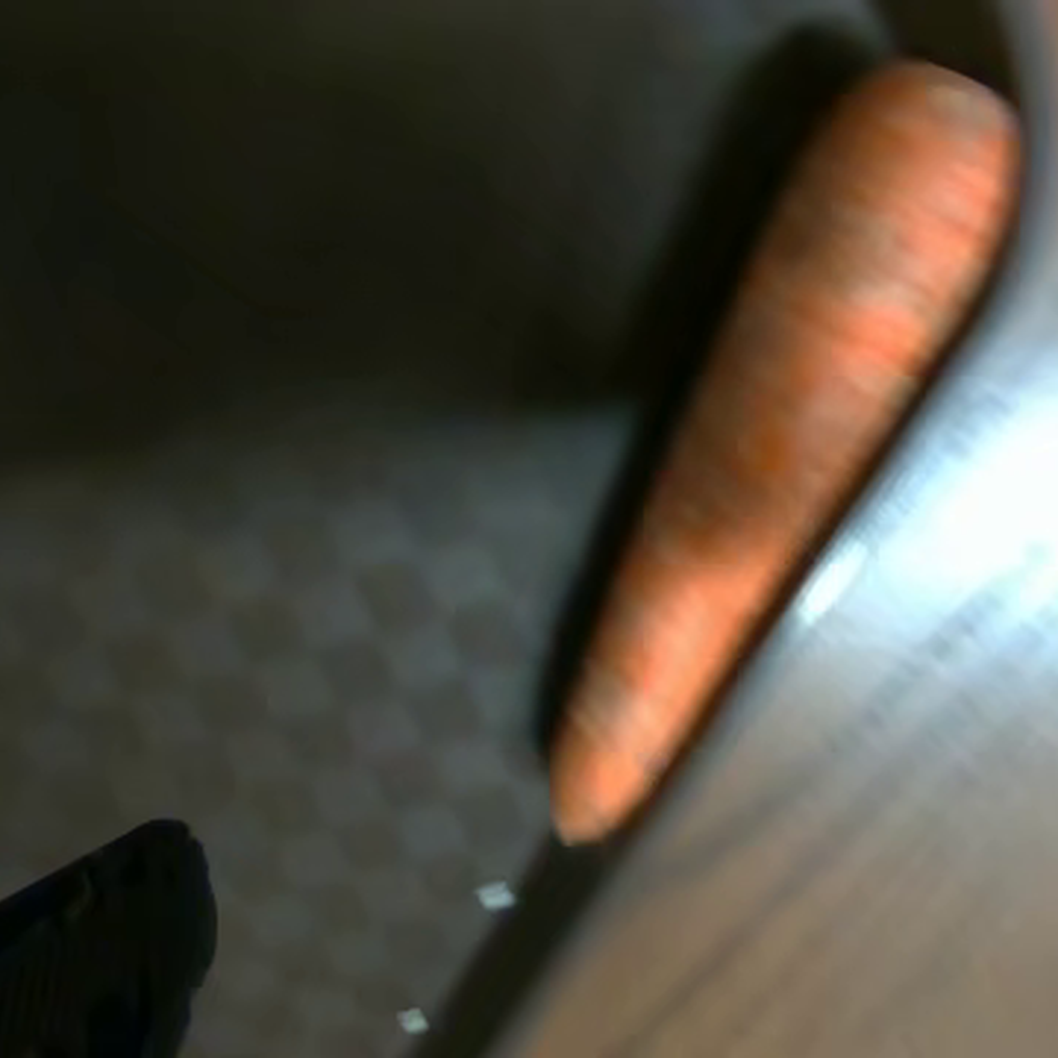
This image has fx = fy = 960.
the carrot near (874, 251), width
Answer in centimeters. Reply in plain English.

2.6 cm, roughly.

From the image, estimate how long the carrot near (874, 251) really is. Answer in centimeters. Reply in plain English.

Looks like 13.5 cm.

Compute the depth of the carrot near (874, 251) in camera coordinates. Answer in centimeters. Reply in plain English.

Close to 12.7 cm.

